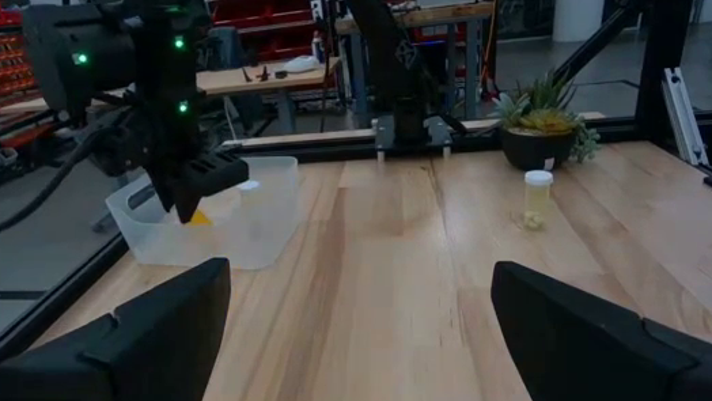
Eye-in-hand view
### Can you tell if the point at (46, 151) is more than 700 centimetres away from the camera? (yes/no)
no

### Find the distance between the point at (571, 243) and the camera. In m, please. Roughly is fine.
0.46 metres

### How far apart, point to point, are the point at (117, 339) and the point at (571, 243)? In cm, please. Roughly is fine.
47 centimetres

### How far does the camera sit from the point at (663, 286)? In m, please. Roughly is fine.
0.39 metres

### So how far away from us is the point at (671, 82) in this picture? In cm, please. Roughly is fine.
65 centimetres

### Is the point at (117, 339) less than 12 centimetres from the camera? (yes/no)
yes

